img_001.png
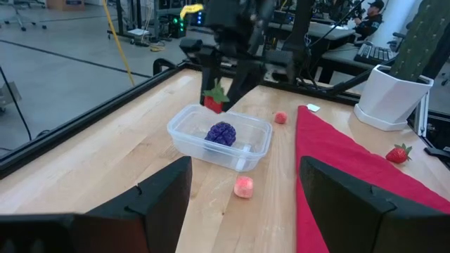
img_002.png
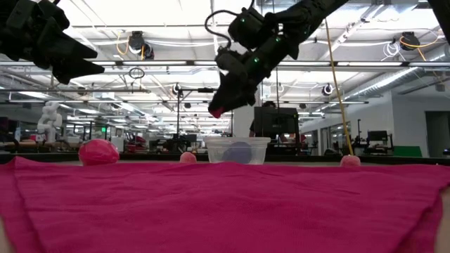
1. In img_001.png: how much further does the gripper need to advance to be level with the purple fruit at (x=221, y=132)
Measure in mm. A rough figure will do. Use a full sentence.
The forward distance from the fingertips along the gripper's axis to the purple fruit at (x=221, y=132) is 278 millimetres.
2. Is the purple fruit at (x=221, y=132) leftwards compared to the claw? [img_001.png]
yes
